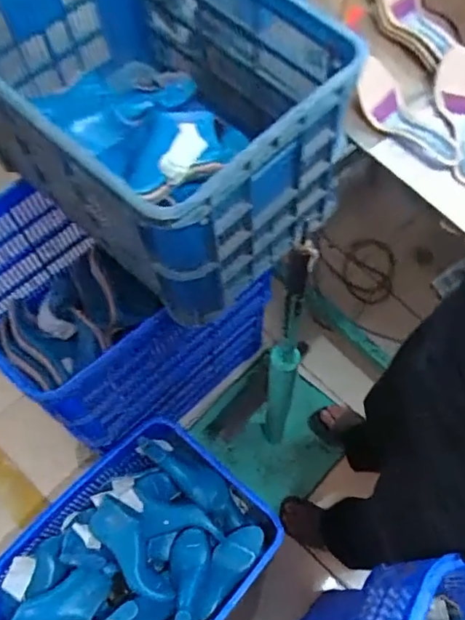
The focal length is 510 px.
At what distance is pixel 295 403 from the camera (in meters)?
1.535

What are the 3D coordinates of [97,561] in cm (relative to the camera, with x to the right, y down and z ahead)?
(-28.9, 55.3, 103.3)

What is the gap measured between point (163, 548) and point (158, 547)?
0.47 inches

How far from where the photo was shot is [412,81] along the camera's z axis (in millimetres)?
1020

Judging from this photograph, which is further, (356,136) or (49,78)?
(49,78)

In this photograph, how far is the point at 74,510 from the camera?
3.725 feet

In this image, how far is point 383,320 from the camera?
1.776 metres

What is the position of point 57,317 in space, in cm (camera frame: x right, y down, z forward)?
(-36.8, 4.2, 117.0)

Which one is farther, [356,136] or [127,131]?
[127,131]

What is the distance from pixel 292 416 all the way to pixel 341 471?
0.223 m

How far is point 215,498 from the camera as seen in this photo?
1.121 meters

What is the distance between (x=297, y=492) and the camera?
1.394m

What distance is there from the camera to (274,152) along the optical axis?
77.2 cm

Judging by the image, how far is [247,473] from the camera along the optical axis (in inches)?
55.56

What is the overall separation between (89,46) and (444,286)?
2.919 ft

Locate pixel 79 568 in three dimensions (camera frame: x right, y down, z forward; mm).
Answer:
(-331, 577, 1047)

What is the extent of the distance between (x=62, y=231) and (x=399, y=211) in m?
1.201

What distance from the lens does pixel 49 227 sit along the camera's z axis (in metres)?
1.265

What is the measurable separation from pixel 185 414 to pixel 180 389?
12.6 centimetres

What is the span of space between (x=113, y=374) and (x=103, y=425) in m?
0.193
